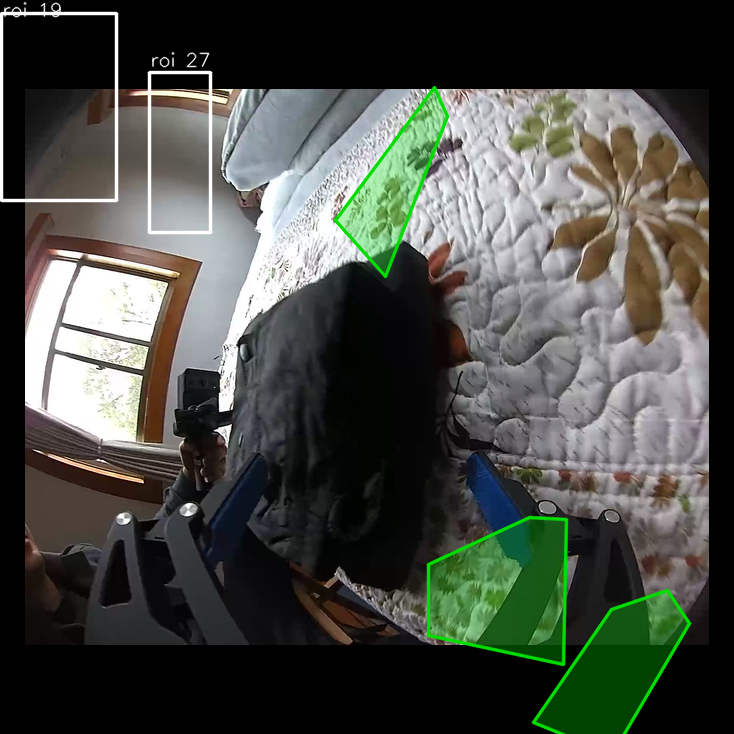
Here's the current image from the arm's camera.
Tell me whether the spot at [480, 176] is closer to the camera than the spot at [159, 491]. Yes.
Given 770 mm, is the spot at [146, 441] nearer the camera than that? No.
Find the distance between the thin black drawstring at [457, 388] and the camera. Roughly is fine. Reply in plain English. 142 mm.
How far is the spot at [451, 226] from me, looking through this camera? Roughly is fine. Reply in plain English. Around 161 mm.
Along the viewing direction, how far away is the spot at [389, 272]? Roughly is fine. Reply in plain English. About 151 mm from the camera.
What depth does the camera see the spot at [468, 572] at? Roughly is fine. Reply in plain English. It's roughly 105 mm from the lens.
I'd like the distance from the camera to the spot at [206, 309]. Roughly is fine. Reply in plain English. It's about 1538 mm away.
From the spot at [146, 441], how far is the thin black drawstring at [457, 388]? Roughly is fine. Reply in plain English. Best guess: 1842 mm.
